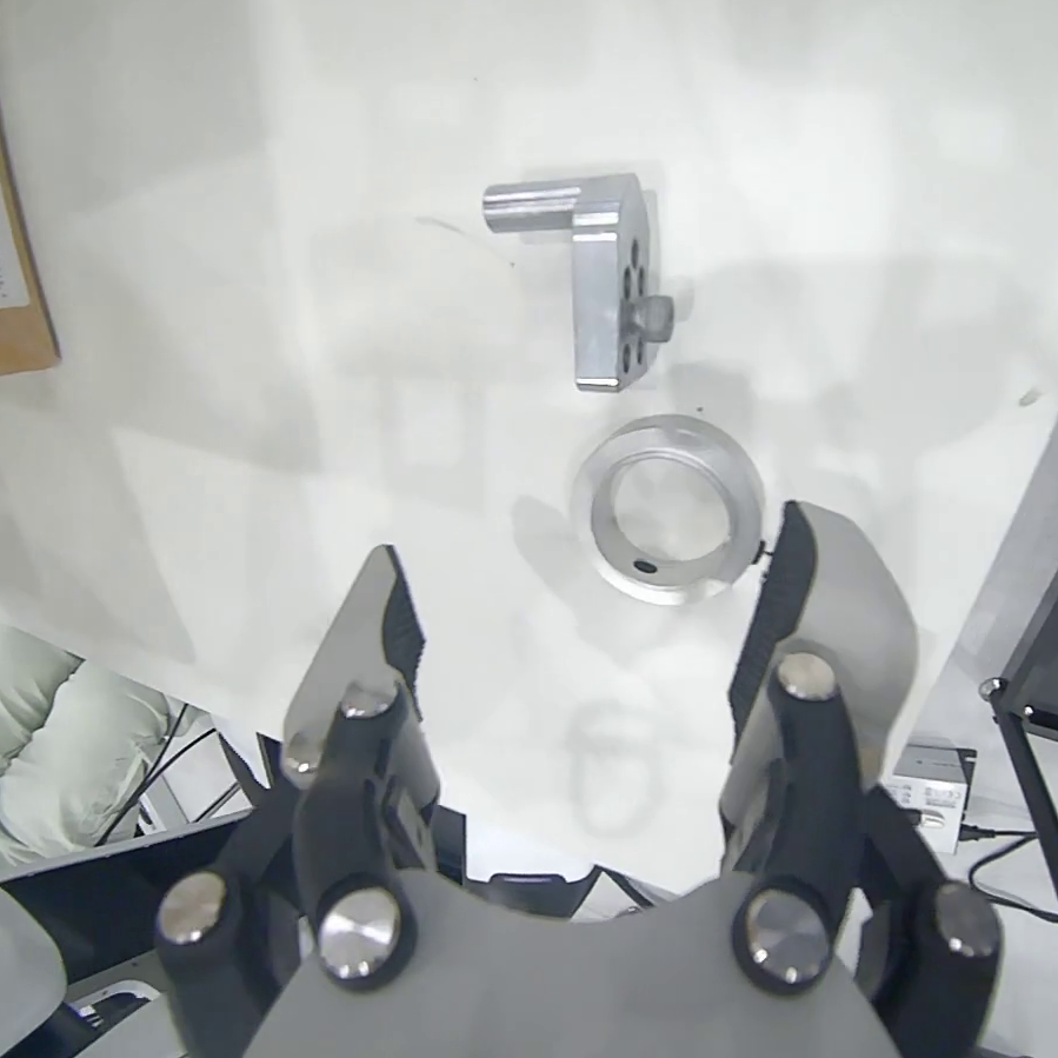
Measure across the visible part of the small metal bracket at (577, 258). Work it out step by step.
Physical size ≈ 4.5 cm
Opposite edges: (556, 181), (615, 391)
Apparent size = √((615 - 556)² + (391 - 181)²) = 218 px
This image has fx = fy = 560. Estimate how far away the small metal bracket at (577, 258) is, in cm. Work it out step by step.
Depth = focal length · physical size / apparent size = 560 · 4.5 / 218 = 11.6 cm
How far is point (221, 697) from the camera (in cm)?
27.9
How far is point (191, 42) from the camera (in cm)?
14.1
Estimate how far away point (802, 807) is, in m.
0.066
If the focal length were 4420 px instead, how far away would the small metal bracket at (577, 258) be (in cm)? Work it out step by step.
Depth = focal length · physical size / apparent size = 4420 · 4.5 / 218 = 91.2 cm
